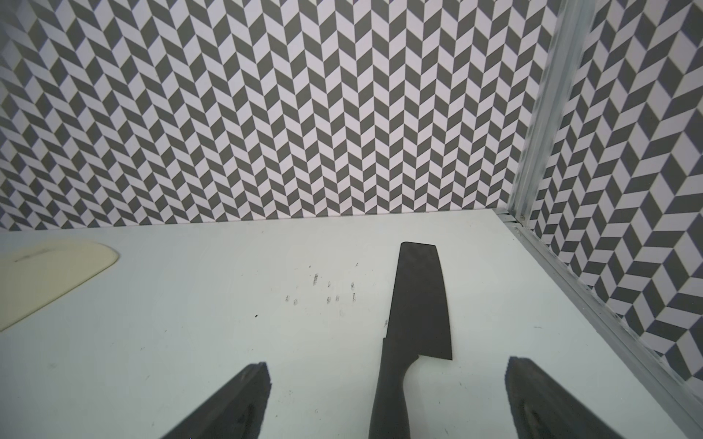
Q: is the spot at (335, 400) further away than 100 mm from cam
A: yes
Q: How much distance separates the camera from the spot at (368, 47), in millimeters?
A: 371
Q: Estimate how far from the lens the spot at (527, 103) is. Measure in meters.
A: 0.411
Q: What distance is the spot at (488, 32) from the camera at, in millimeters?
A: 366
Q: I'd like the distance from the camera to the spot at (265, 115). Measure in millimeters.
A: 410
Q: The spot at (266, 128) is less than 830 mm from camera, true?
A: yes
